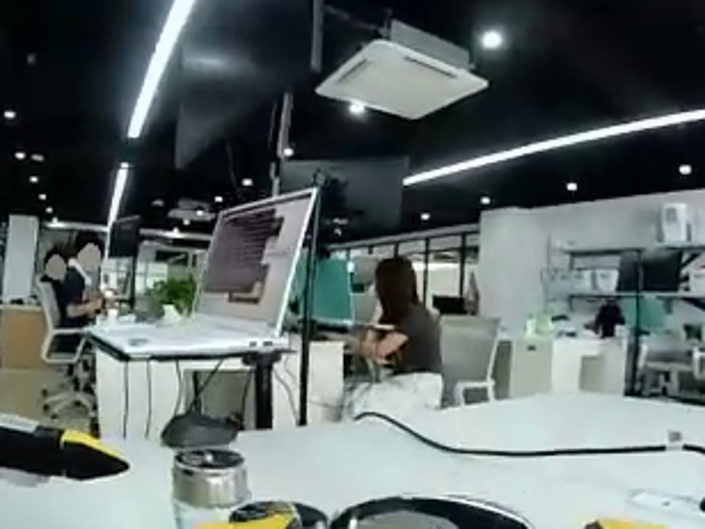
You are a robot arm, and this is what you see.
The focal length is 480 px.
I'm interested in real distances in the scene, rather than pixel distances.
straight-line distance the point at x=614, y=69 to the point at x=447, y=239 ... 10.6 ft
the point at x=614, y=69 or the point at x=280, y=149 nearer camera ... the point at x=280, y=149
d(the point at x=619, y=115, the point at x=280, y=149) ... 13.4 ft
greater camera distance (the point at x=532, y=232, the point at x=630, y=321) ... the point at x=532, y=232
